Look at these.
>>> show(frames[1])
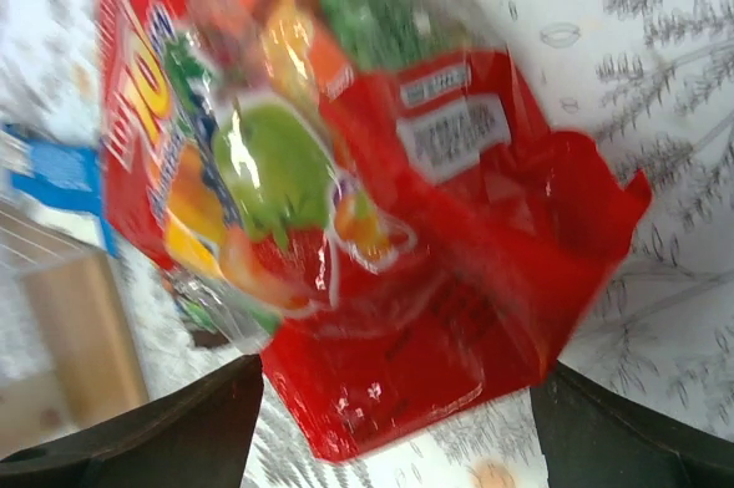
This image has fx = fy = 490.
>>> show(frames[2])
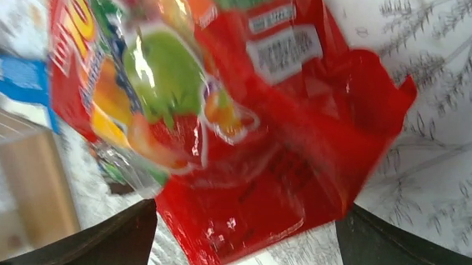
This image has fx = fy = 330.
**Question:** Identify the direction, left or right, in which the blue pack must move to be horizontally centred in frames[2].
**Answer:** right

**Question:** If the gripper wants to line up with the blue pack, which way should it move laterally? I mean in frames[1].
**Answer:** left

